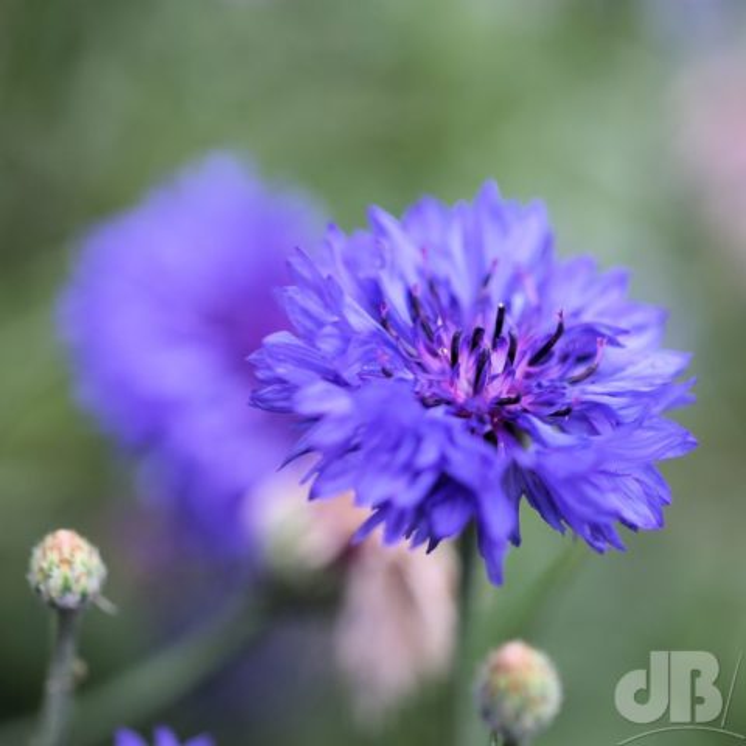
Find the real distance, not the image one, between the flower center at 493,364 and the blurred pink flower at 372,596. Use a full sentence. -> Taking depth into account, the flower center at 493,364 and the blurred pink flower at 372,596 are 2.8 in apart.
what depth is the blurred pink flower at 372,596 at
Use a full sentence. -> The blurred pink flower at 372,596 appears at a camera distance of 10.4 in.
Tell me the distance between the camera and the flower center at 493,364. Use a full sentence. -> Relative to the camera, the flower center at 493,364 sits at a depth of 7.9 in.
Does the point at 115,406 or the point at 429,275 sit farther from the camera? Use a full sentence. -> Out of the point at 115,406 and the point at 429,275, the one further from the camera is the point at 115,406.
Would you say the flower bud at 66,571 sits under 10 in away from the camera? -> yep
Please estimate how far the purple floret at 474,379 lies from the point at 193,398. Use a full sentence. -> The straight-line distance between the purple floret at 474,379 and the point at 193,398 is 4.1 in.
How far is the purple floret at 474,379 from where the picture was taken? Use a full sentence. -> The camera sees the purple floret at 474,379 at a depth of 7.8 in.
